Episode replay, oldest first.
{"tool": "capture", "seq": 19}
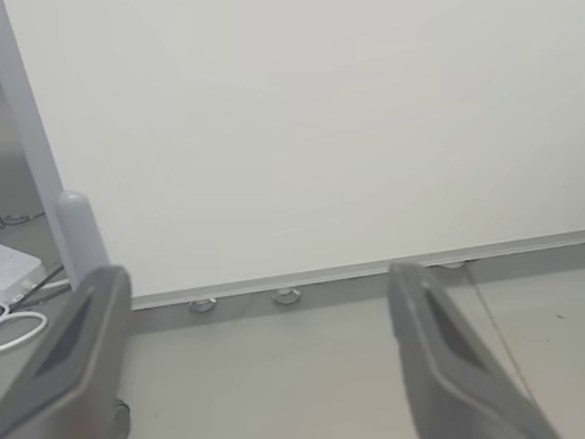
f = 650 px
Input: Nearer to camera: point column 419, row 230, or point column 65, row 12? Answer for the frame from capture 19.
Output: point column 65, row 12
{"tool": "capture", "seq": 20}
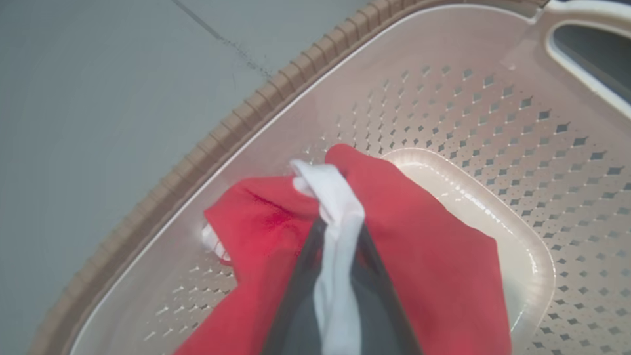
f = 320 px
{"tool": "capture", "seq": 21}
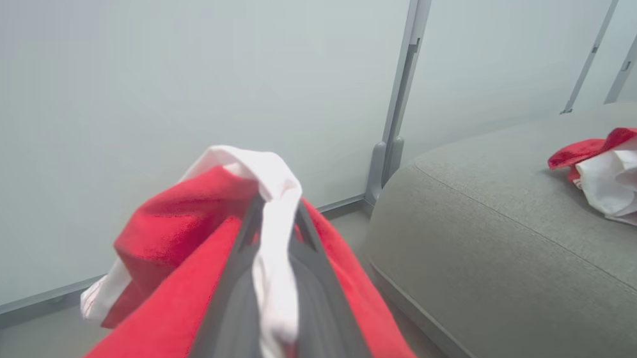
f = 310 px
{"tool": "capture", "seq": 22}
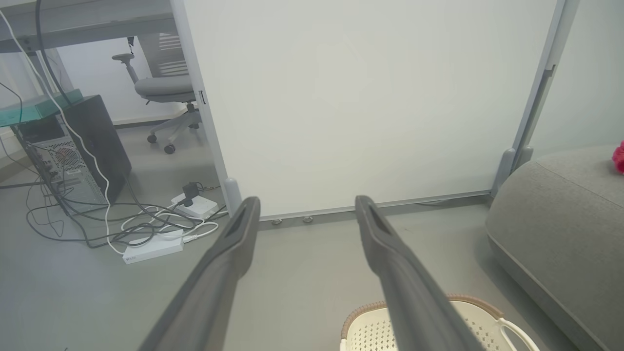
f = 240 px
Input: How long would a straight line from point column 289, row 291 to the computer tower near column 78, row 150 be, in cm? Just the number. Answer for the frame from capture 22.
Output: 107.6
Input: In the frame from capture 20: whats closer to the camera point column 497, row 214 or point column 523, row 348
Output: point column 523, row 348
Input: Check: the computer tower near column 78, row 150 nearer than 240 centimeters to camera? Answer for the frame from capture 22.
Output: Yes
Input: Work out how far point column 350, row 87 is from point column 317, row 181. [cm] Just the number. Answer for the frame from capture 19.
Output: 12.0
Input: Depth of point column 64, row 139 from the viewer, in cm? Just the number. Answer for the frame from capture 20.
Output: 34.2
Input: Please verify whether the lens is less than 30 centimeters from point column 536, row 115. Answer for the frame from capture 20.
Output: Yes
